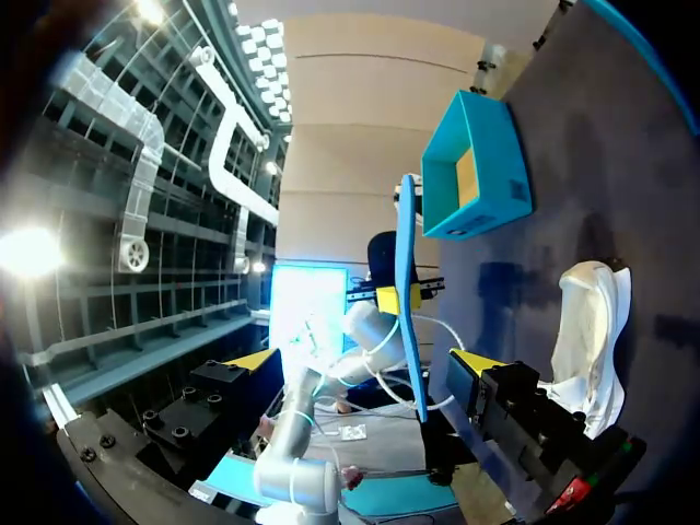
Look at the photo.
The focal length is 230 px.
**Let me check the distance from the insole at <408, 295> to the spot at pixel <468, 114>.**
~17.2 in

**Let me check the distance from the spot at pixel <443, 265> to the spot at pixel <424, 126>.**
~76.5 in

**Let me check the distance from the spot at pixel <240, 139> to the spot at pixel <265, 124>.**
~32.6 in

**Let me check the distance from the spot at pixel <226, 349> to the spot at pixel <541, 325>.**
~275.1 in

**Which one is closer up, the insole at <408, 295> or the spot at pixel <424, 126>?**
Closer: the insole at <408, 295>

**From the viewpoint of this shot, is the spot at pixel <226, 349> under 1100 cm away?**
yes

